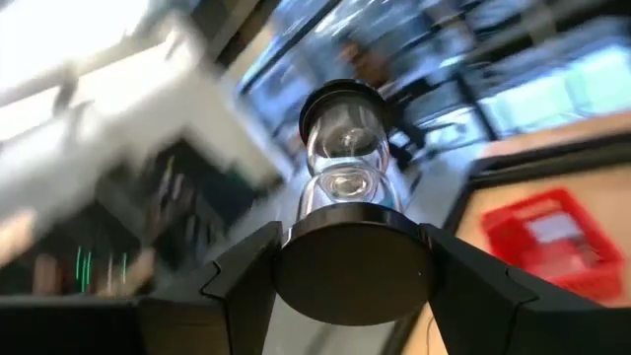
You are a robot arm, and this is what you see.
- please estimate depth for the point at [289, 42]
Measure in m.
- 3.83 m
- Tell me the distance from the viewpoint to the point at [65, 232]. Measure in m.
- 2.59 m
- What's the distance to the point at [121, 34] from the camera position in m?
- 3.37 m
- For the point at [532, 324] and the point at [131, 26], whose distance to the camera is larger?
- The point at [131, 26]
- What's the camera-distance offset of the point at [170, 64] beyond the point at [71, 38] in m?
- 0.81 m
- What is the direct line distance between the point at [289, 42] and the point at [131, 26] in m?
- 1.70 m
